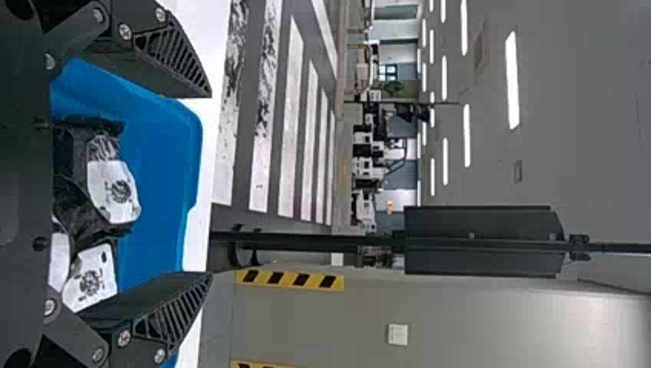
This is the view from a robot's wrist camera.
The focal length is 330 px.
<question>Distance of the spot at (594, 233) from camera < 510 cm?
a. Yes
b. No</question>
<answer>a</answer>
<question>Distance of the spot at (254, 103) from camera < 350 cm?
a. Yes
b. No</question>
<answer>a</answer>
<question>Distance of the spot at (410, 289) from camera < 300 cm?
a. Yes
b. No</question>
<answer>a</answer>
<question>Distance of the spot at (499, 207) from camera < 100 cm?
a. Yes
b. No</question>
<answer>b</answer>
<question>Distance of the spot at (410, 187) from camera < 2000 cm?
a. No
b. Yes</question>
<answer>b</answer>
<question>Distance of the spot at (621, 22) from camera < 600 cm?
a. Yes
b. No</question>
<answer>a</answer>
